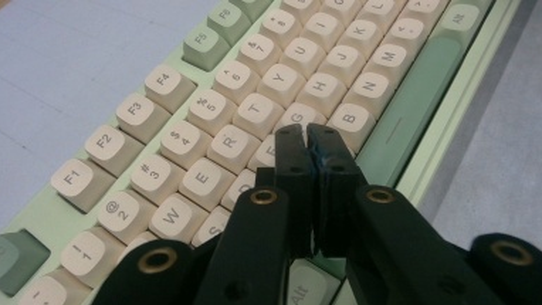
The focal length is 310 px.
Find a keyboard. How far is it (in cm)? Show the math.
Location: (222, 107)
Opposite edges: (30, 203), (501, 38)
Apparent size = √((501 - 30)² + (203 - 38)²) = 499 px
Real size ≈ 22.7 cm
Distance from the camera = focal length × real size / apparent size = 310 × 22.7 / 499 = 14.1 cm
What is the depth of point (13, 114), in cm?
20.4
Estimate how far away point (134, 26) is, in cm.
22.6
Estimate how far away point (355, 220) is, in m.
0.077
